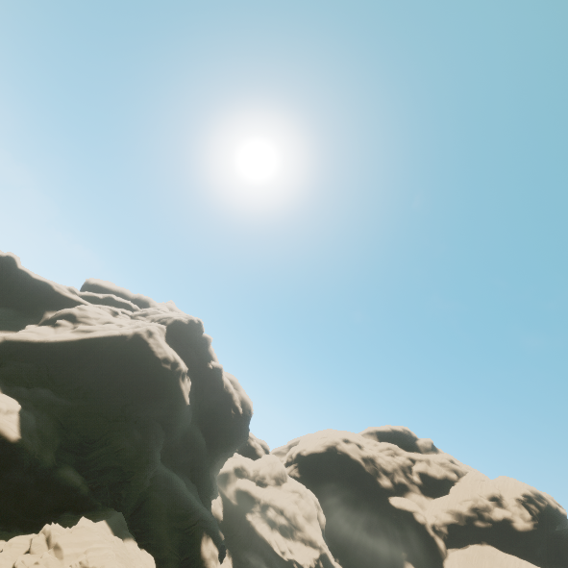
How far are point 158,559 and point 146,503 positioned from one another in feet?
18.8

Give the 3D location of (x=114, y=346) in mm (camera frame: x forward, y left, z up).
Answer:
(40853, 22896, -8610)

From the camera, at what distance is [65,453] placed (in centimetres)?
3102

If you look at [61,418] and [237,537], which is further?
[237,537]

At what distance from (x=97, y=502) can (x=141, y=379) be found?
1396 centimetres

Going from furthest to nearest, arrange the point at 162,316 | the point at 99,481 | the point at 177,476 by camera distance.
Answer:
the point at 162,316, the point at 177,476, the point at 99,481

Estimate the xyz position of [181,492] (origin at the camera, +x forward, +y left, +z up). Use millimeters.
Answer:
(41637, 14309, -29030)

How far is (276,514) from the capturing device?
72465mm

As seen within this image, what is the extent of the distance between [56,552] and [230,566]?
61.1m

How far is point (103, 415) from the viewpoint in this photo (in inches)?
1443

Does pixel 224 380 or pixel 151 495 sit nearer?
pixel 151 495

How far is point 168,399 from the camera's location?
42.7 meters

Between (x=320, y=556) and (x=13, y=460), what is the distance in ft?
221

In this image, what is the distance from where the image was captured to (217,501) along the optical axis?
73.7 meters

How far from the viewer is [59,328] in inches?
1583

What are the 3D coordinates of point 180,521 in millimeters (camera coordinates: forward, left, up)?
(39166, 13613, -31124)

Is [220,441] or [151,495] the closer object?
[151,495]

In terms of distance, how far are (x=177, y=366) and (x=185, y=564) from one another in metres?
23.8

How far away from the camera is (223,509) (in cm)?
7396

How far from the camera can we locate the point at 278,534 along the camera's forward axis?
67.6 m

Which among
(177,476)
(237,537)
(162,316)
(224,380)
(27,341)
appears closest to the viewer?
(27,341)

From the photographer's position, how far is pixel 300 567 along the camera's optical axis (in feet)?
202

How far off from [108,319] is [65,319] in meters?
5.78
